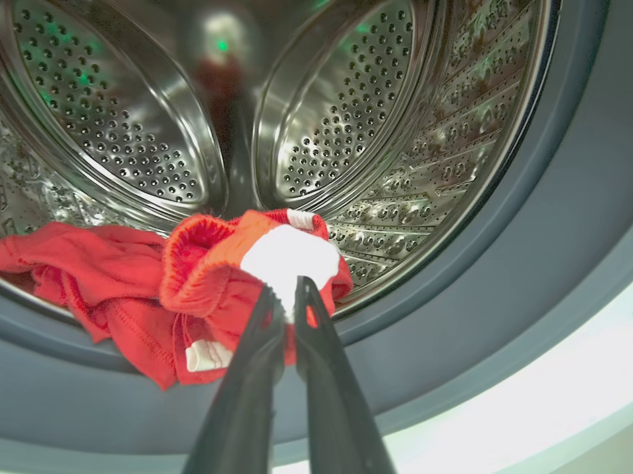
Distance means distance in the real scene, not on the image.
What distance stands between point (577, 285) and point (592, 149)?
5.1 centimetres

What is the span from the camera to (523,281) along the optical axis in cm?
14.2

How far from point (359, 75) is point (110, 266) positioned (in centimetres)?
32.1

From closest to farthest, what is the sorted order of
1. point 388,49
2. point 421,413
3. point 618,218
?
point 618,218 < point 421,413 < point 388,49

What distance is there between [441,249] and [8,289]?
0.23 m

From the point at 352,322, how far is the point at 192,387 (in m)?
0.10

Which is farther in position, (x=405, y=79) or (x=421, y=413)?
(x=405, y=79)

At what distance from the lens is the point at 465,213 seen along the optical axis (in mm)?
183

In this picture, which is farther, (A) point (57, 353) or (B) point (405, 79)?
(B) point (405, 79)

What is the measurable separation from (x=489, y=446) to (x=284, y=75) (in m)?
0.35

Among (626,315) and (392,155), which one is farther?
(392,155)

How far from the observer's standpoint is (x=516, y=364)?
0.14 metres

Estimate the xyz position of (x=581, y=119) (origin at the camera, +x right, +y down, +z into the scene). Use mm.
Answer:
(102, -45, 125)

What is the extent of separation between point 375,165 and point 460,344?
29.8 centimetres

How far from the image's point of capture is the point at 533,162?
0.14 metres

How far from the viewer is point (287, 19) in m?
0.30

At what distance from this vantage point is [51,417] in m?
0.13

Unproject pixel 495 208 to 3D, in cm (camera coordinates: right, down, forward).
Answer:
(8.8, -1.4, 16.3)

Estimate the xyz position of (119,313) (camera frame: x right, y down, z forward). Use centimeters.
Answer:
(-10.4, 4.1, 16.5)

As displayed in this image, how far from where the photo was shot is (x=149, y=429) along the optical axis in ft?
0.49

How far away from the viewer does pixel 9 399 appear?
12.5 cm

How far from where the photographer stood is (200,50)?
1.020 feet

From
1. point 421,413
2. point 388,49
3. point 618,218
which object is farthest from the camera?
point 388,49
